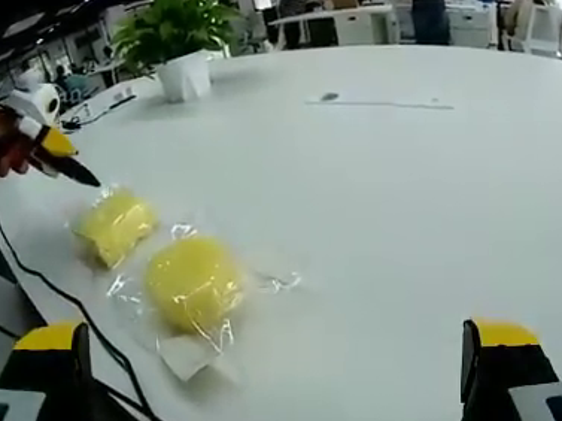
Prompt: For this image, determine the depth of the white table at (424, 226). (Unit: millimeters) Return JSON.
Response: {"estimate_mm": 278}

Prompt: Order the spot at pixel (173, 263) and the spot at pixel (264, 378) by distance to the camera: which is closest? Return JSON.
Response: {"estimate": "spot at pixel (264, 378)"}

Prompt: What depth would a depth sensor at the camera report for the spot at pixel (260, 50)? (Unit: millimeters) Return JSON.
Response: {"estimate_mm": 4456}

Prompt: how much farther is the spot at pixel (75, 26) compared to the spot at pixel (128, 233)
(Unit: millimeters) Return JSON.
Response: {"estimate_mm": 4192}

Prompt: What distance is there between the spot at pixel (61, 27) and the spot at pixel (173, 263)? (Unit: millimeters) Return JSON.
Response: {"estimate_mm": 6895}

